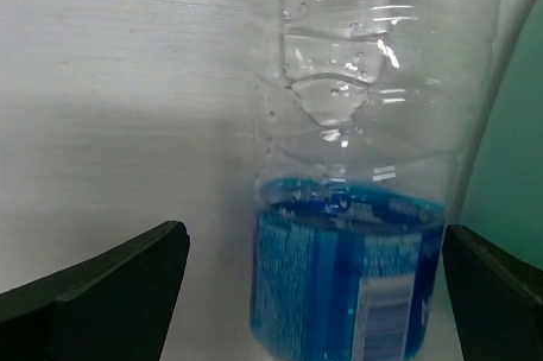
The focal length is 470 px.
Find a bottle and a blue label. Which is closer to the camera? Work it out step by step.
Bottle: at (374, 2), depth: about 15.5 cm
Blue label: at (347, 253), depth: about 12.3 cm
Comparison: 12.3 < 15.5
Closer: blue label
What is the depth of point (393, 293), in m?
0.128
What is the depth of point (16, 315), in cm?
7.3
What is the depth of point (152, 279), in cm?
12.2
